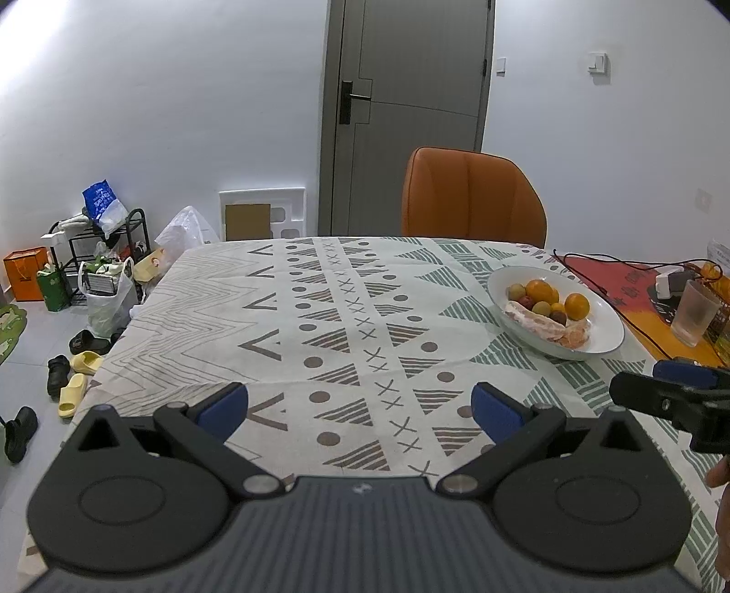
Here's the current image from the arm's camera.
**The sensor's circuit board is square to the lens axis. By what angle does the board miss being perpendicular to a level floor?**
31 degrees

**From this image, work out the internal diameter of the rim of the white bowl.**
187 mm

